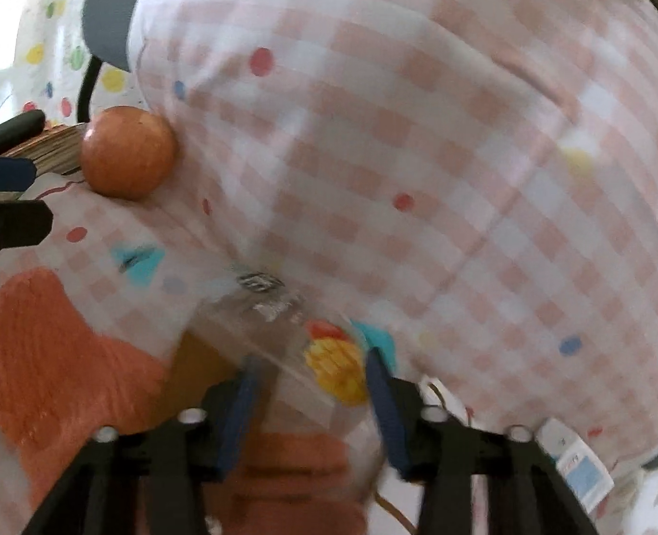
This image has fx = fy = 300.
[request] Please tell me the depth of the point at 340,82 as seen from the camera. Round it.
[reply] Maybe 11 cm.
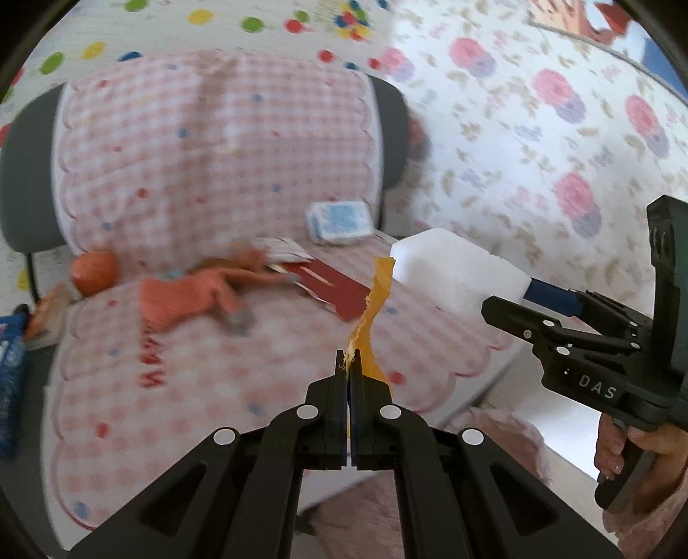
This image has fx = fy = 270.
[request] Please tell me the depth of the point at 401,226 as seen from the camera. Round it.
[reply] Maybe 81 cm.
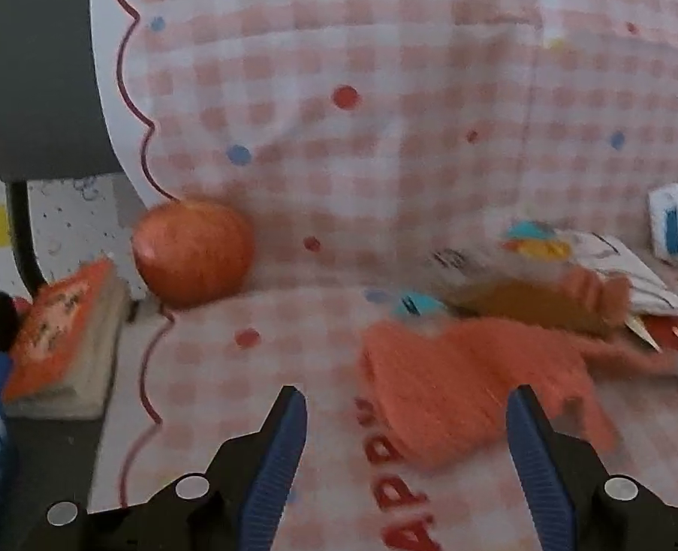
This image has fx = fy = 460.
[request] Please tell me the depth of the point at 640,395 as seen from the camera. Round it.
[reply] Maybe 21 cm.
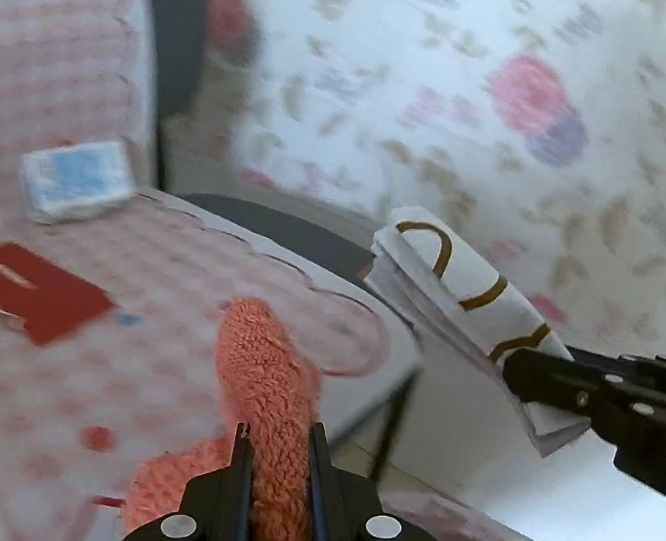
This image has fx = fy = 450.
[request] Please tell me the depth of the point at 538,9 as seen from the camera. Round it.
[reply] Maybe 48 cm.
